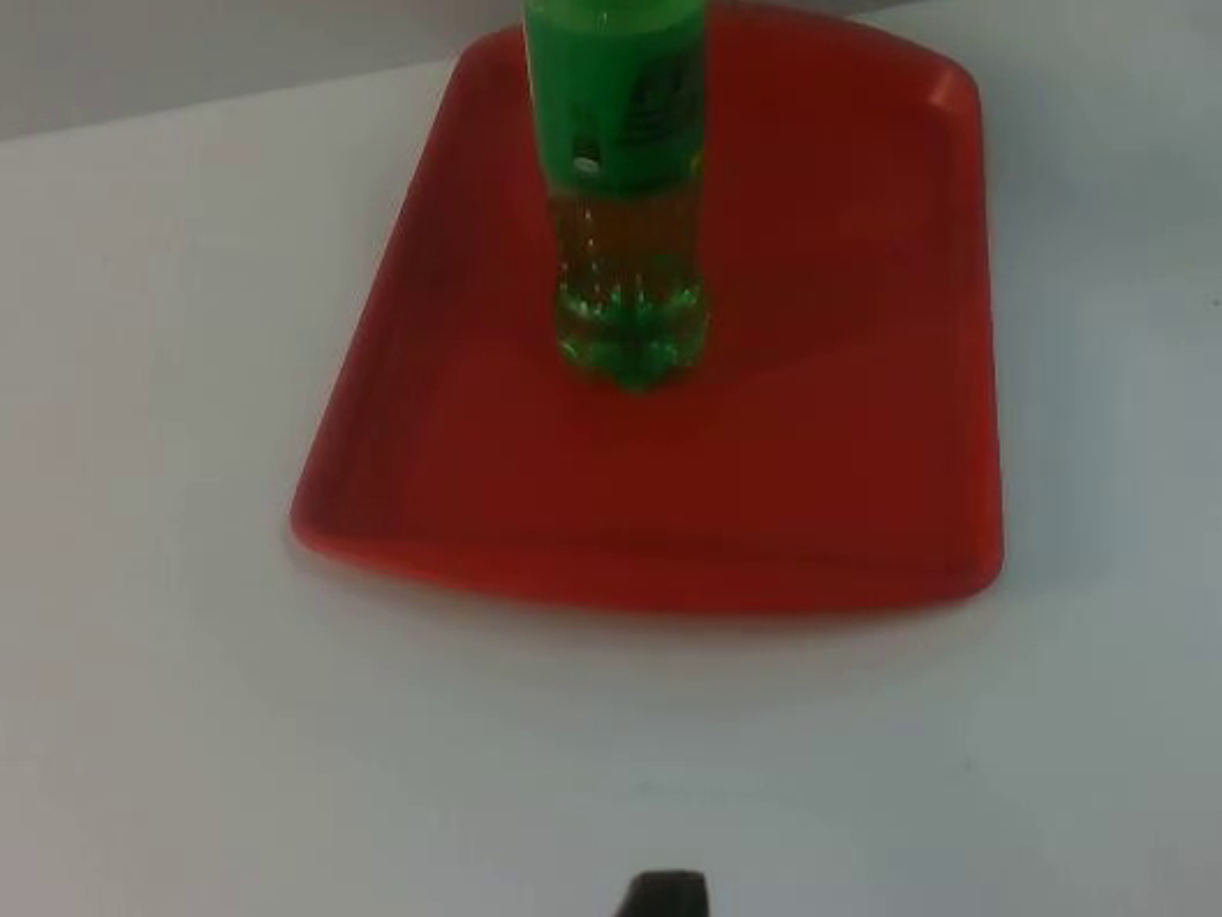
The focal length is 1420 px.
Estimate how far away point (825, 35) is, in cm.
69.3
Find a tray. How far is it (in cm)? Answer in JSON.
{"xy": [815, 475], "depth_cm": 54.0}
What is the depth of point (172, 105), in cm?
68.8
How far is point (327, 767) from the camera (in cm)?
45.4
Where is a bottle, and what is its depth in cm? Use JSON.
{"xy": [614, 59], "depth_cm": 45.1}
